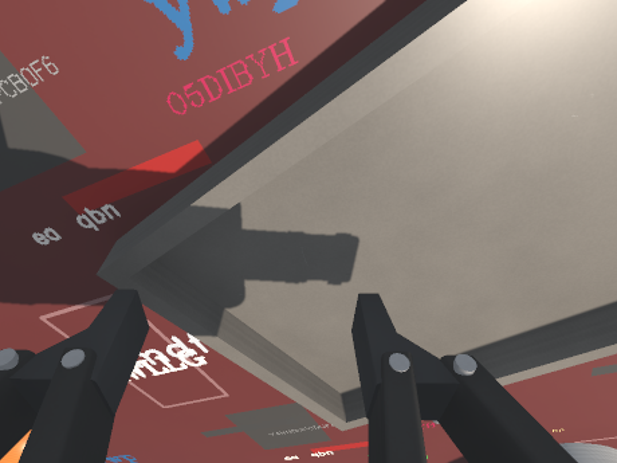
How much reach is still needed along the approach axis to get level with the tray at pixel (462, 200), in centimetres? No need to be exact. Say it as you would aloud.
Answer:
two centimetres
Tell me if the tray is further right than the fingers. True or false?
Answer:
true
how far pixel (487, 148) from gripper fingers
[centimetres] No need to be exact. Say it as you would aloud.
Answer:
eight centimetres
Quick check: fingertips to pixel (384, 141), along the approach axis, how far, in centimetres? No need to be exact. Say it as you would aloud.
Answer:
two centimetres
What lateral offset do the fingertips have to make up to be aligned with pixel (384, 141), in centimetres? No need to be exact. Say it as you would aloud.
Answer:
right: four centimetres
